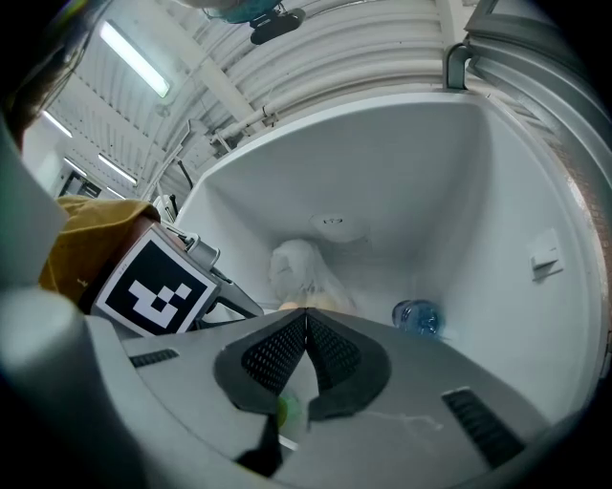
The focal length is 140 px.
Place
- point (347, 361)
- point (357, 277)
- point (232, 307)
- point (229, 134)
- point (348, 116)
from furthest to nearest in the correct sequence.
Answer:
point (229, 134), point (357, 277), point (232, 307), point (348, 116), point (347, 361)

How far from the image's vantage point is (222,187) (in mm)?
251

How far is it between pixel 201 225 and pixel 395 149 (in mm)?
324

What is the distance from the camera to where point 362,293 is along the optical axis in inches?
15.94

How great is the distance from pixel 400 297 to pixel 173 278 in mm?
472

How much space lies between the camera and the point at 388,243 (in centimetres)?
31.5

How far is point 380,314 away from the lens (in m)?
0.363

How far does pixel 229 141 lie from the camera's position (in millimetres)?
1268

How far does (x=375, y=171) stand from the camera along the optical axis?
162mm

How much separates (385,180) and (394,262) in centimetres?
30.5

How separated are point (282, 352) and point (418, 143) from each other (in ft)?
0.728

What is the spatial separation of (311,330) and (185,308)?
0.278ft

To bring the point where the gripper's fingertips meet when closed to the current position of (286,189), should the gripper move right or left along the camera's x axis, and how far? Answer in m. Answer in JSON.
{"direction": "left", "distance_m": 0.024}

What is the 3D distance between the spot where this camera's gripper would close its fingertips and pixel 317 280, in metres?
0.267

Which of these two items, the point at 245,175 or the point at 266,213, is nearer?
the point at 245,175

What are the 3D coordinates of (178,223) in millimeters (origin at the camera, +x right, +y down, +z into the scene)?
(-219, -29, 203)

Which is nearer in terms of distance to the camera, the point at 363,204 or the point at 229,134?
the point at 363,204

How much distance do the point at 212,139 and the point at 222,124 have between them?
229 millimetres

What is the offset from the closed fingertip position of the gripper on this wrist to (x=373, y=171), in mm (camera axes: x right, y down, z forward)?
(93, -141, 57)

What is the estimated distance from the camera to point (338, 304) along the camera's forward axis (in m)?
0.360

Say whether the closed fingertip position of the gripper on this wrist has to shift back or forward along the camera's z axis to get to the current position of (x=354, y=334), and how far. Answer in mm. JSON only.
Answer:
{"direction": "back", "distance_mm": 38}

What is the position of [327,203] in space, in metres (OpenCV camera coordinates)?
(0.037, -0.063, 0.241)

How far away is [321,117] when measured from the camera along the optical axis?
0.125 metres

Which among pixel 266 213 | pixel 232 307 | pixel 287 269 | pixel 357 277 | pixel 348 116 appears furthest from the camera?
pixel 357 277

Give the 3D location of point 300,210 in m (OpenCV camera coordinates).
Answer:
(-0.009, -0.058, 0.275)

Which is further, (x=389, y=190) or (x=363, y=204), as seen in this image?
(x=363, y=204)

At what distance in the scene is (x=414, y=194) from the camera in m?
0.174
